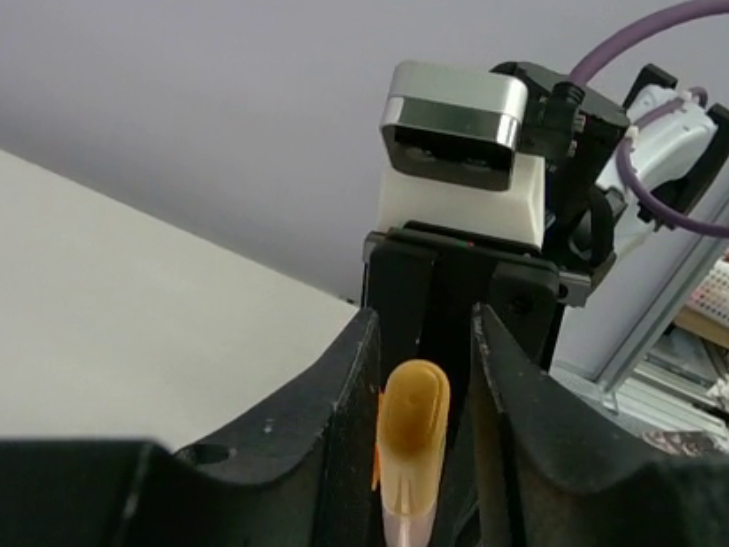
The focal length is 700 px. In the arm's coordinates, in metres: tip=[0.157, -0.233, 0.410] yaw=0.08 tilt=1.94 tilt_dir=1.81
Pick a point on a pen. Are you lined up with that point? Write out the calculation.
Pen: pixel (414, 399)
Where the gripper would land if lowered vertically: (398, 364)
Gap right in the image ~ 0.006 m
Gap up in the image ~ -0.005 m
Image right, in the arm's axes = (cos(yaw), sin(yaw)) = (cos(0.08), sin(0.08)) = (0.997, 0.080)
Image up, in the arm's axes = (-sin(yaw), cos(yaw)) = (-0.080, 0.997)
Move = gap right * image right + gap up * image up = 0.006 * (0.997, 0.080) + (-0.005) * (-0.080, 0.997) = (0.006, -0.005) m
Goal = tip + move = (0.157, -0.233) + (0.006, -0.005) = (0.163, -0.238) m
Length of the move = sqrt(0.006**2 + (-0.005)**2) = 0.008 m
Lined up (within 0.02 m)? 0.008 < 0.02, so yes
